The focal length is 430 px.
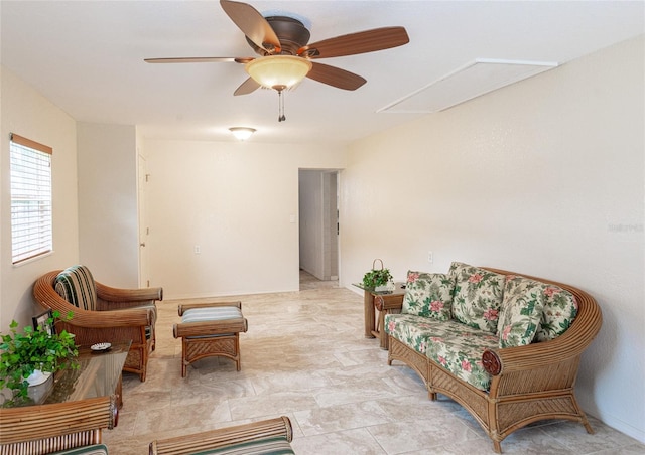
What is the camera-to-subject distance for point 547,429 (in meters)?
2.68

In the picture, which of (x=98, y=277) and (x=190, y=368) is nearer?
(x=190, y=368)

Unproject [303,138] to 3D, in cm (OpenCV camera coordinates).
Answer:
(-28, -132, 629)

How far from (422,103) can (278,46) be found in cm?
232

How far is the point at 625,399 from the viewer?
265 centimetres

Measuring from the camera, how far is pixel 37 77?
3.23 metres

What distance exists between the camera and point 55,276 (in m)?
3.64

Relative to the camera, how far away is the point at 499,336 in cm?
296

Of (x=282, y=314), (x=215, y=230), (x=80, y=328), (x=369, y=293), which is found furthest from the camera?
(x=215, y=230)

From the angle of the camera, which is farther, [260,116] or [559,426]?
[260,116]

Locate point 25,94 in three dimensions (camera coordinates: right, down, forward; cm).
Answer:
(-236, -106, 338)

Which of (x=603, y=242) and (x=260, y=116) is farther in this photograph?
(x=260, y=116)

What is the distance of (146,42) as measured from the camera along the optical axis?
2541 mm

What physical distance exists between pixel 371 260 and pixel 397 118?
224 cm

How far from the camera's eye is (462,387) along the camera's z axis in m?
2.75

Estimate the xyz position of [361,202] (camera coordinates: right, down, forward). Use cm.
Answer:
(60, -38, 660)

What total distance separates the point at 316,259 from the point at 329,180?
5.37 ft

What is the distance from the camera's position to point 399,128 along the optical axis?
5344 mm

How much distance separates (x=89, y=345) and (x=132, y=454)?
1.17m

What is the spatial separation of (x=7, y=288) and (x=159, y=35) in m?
2.08

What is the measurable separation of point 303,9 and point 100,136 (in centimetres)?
382

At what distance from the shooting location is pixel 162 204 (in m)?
6.32

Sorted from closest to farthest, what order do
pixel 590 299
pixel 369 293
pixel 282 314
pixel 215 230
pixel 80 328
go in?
pixel 590 299
pixel 80 328
pixel 369 293
pixel 282 314
pixel 215 230
